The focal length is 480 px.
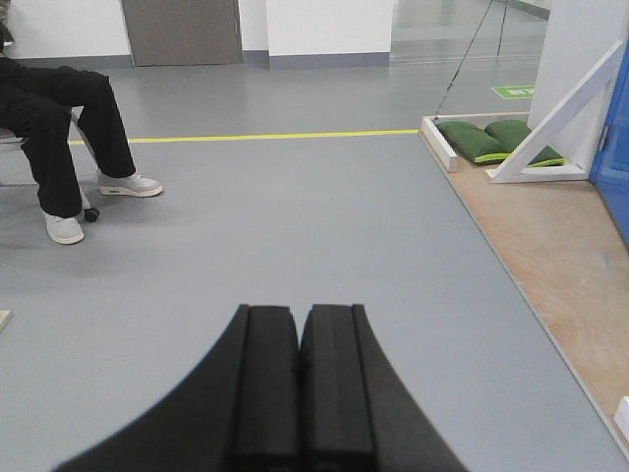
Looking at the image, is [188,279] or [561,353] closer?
[561,353]

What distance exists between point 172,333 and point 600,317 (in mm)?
1190

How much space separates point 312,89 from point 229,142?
101.4 centimetres

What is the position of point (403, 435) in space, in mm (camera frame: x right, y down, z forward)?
(18, 40, 90)

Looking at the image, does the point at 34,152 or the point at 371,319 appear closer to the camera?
the point at 371,319

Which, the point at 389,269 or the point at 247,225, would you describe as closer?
the point at 389,269

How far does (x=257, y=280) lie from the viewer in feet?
5.164

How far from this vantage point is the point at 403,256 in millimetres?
1669

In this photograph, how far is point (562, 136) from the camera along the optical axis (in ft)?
7.264

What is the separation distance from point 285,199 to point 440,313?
0.861m

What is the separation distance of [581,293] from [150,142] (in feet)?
7.027

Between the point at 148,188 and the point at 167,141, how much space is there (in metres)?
0.651

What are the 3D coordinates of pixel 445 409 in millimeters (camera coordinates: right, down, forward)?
(329, 451, 1138)

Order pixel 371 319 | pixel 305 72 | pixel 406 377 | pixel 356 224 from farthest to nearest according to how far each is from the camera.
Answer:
pixel 305 72 > pixel 356 224 > pixel 371 319 > pixel 406 377

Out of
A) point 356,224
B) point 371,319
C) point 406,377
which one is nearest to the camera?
point 406,377

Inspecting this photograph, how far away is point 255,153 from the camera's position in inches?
97.36

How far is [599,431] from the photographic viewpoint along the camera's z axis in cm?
107.3

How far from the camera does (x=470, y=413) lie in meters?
1.124

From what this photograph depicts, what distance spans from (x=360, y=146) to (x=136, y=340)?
1.548 metres

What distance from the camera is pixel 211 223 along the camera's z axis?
1.898 m

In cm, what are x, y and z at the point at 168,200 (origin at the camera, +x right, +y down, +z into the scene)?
(-57.2, -6.1, 207.8)

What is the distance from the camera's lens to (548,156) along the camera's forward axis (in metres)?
2.153

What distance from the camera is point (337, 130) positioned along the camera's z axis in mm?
2712
